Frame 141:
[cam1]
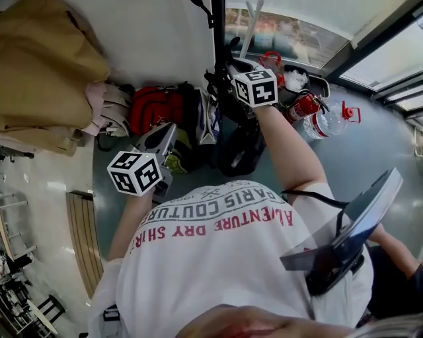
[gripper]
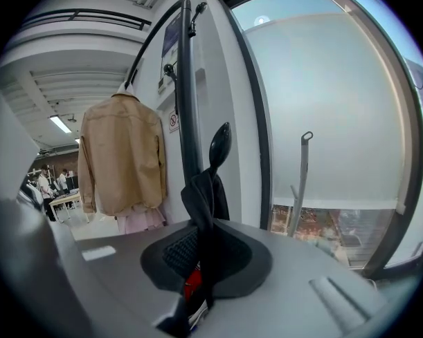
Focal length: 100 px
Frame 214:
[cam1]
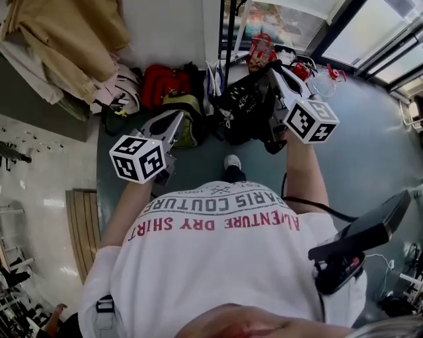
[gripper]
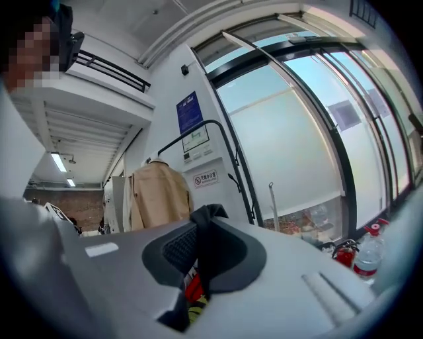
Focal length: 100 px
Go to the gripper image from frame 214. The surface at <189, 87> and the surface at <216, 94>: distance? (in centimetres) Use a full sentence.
The vector from the surface at <189, 87> to the surface at <216, 94> has a length of 36.1 centimetres.
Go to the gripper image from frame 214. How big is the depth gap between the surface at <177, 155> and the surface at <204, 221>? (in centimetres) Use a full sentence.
With the surface at <204, 221> set to zero depth, the surface at <177, 155> sits at 93.7 centimetres.
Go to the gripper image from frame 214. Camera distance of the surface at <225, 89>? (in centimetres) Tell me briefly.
The depth of the surface at <225, 89> is 125.2 centimetres.
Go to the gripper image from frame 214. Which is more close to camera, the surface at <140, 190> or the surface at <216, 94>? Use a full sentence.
When the surface at <140, 190> and the surface at <216, 94> are compared by distance to the camera, the closer is the surface at <140, 190>.
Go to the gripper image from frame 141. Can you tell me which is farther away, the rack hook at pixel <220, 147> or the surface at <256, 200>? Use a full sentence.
For the rack hook at pixel <220, 147> versus the surface at <256, 200>, the deeper object is the surface at <256, 200>.
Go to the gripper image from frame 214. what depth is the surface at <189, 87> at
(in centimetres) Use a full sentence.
Seen from the camera, the surface at <189, 87> lies at a depth of 105.6 centimetres.
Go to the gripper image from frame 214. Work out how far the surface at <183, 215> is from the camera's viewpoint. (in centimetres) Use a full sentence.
The range from the camera to the surface at <183, 215> is 79.6 centimetres.
